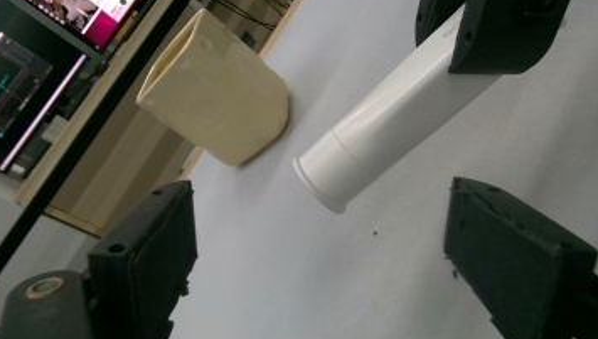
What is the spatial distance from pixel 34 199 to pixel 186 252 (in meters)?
1.15

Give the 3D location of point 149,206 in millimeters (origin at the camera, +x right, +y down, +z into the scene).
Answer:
(-36, 9, 85)

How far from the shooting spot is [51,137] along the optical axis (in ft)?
4.33

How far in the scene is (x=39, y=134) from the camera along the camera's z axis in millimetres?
1534

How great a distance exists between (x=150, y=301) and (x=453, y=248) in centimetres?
7.3

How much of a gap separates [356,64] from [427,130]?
0.20m

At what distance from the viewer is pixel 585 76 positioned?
16.1 centimetres

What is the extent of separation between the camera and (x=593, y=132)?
5.75 inches

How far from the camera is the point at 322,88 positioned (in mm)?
323

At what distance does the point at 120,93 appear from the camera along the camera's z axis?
102.5 cm

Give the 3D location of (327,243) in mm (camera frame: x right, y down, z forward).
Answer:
(17, 44, 215)

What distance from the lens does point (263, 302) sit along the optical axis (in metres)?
0.23

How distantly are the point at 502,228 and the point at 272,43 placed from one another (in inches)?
21.19

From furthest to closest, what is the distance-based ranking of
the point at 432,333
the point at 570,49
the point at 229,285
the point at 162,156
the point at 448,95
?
the point at 162,156, the point at 229,285, the point at 570,49, the point at 432,333, the point at 448,95

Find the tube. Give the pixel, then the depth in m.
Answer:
(381,130), 0.118 m

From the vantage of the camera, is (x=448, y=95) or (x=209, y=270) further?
(x=209, y=270)

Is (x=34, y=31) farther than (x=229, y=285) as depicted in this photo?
Yes

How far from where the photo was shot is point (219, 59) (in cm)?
28.0
